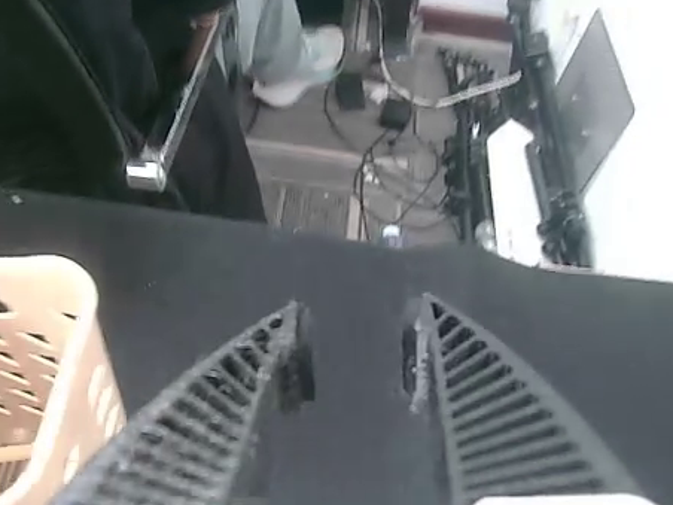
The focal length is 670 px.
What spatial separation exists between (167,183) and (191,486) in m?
0.508

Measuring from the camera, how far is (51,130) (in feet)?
1.603

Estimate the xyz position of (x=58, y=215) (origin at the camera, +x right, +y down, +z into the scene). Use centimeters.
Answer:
(-16.6, -2.3, 40.9)

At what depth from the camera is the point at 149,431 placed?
0.096 metres

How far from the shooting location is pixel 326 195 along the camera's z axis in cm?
117.7

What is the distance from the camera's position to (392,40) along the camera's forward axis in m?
1.269

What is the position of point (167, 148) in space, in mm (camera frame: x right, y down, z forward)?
(-137, -84, 546)

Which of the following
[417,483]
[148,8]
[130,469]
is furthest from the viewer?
[148,8]

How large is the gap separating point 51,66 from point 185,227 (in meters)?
0.131

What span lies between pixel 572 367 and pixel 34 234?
32.3 cm

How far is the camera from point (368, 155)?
1.239 m

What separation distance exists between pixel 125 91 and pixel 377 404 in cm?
30.4

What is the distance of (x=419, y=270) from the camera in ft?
1.375

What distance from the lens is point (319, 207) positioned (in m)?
1.161

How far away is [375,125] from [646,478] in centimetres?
99.1

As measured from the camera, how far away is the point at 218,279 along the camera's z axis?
1.306ft

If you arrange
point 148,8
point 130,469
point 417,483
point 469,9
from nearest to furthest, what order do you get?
point 130,469 < point 417,483 < point 148,8 < point 469,9

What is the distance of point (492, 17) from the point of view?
4.089ft

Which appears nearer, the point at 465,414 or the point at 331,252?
the point at 465,414

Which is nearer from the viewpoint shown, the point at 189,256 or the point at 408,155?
the point at 189,256

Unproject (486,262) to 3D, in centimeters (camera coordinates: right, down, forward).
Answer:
(9.6, 0.7, 42.8)

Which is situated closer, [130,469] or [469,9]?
[130,469]

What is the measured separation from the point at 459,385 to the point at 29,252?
0.351m
